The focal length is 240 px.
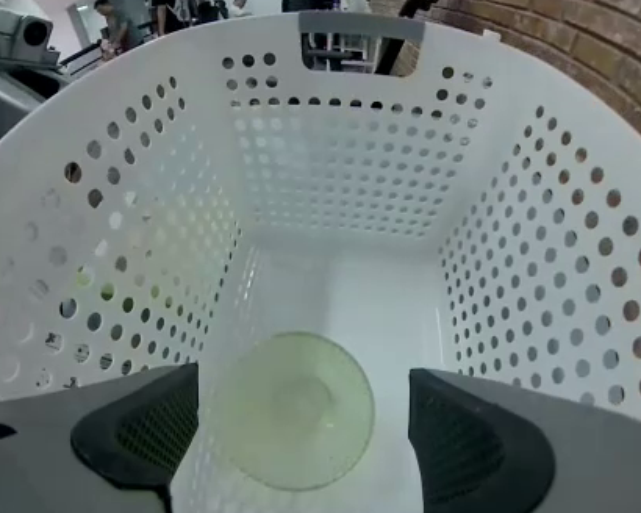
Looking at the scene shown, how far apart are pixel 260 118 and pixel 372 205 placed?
12.5 cm

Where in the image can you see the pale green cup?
(291, 412)

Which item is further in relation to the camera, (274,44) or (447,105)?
(447,105)

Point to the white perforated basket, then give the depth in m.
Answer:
(341, 165), 0.188 m

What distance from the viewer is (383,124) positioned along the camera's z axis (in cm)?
15.8

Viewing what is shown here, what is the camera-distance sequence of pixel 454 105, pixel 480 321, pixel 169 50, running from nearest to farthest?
1. pixel 169 50
2. pixel 454 105
3. pixel 480 321

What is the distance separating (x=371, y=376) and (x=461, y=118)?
0.217 meters

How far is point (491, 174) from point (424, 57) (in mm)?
102

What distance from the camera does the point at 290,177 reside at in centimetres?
20.0

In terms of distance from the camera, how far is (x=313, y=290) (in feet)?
0.772

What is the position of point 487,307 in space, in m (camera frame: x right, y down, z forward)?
(0.129, 0.039, 0.163)

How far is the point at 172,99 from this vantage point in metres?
0.116

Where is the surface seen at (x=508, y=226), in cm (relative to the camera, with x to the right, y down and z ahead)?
(13.6, -2.2, 14.7)

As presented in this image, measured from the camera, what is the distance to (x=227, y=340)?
206 mm

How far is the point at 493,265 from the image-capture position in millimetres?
162

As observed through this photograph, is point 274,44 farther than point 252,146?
No

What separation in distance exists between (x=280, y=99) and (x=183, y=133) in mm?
71

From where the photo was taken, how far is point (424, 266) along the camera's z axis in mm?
248

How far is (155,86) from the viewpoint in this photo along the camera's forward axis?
10.0 centimetres
